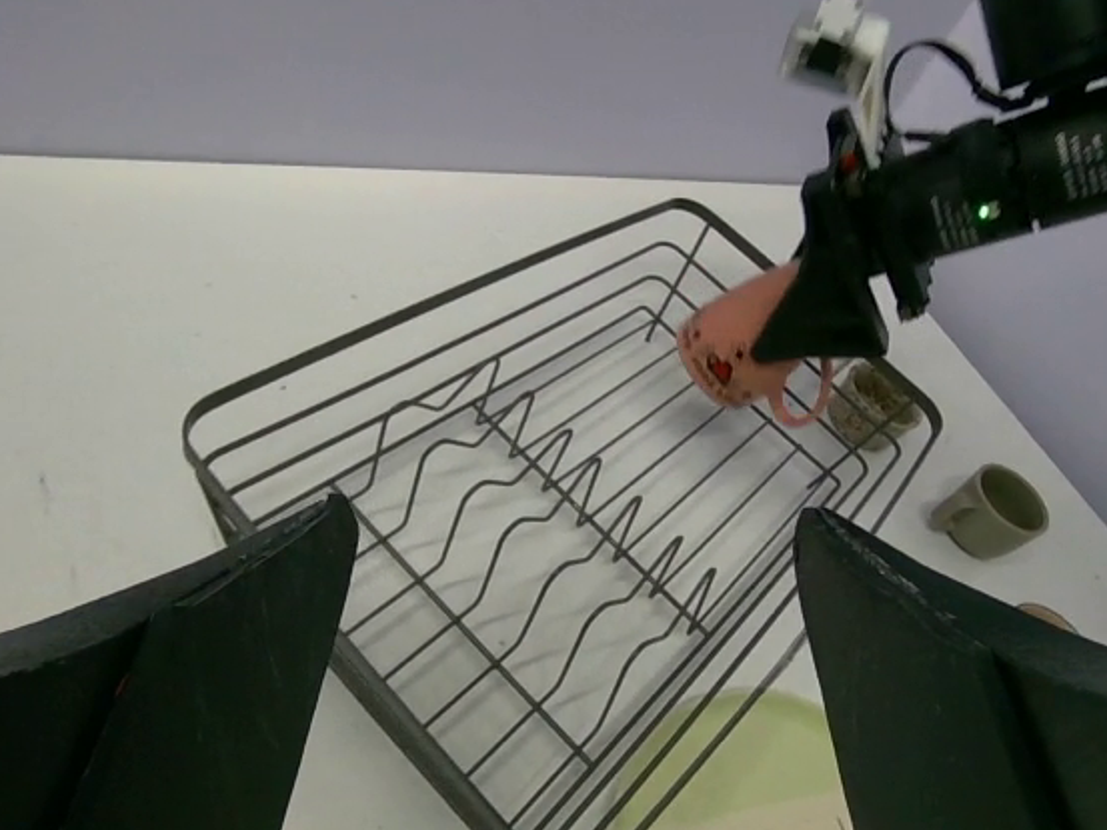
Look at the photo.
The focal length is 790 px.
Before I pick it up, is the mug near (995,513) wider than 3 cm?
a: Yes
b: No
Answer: a
